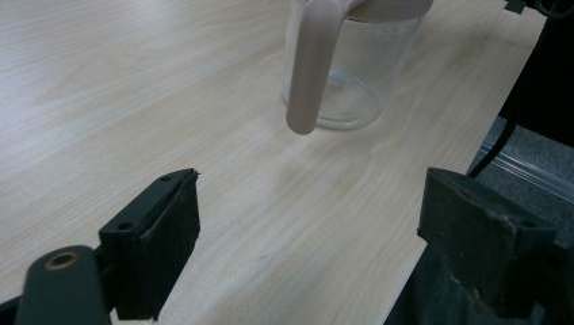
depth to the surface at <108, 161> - 17 cm.
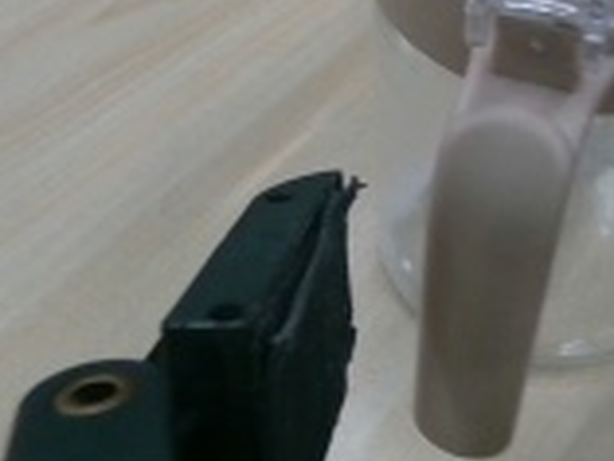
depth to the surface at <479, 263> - 11 cm.
